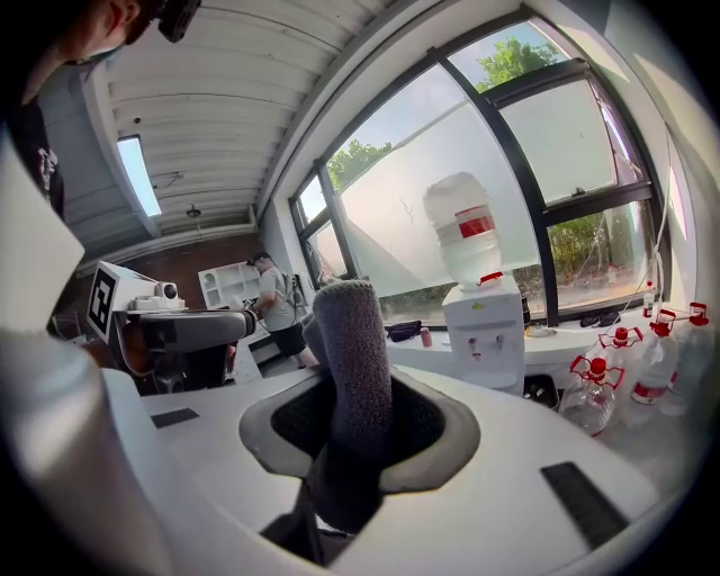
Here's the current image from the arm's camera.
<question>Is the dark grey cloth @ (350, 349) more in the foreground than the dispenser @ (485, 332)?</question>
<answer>Yes</answer>
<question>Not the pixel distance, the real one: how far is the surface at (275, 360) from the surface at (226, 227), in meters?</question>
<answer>Approx. 2.625 meters</answer>
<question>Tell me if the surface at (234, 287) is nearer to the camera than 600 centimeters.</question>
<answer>Yes</answer>
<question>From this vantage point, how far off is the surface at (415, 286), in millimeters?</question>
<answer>Approx. 1520 millimeters</answer>
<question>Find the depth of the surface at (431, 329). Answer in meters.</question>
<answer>Approx. 1.435 meters</answer>
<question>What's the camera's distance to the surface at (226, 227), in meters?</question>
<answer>Approx. 2.410 meters</answer>
